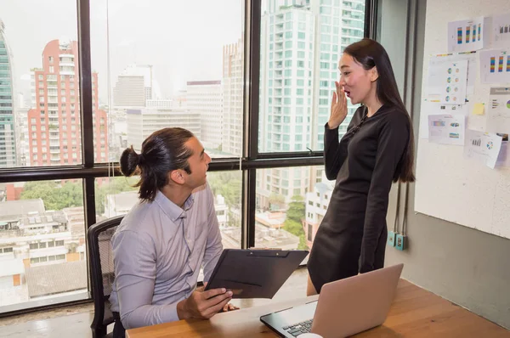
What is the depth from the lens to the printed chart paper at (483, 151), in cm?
261.3
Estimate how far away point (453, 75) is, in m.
2.859
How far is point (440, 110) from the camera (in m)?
2.928
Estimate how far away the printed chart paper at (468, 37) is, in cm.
268.9
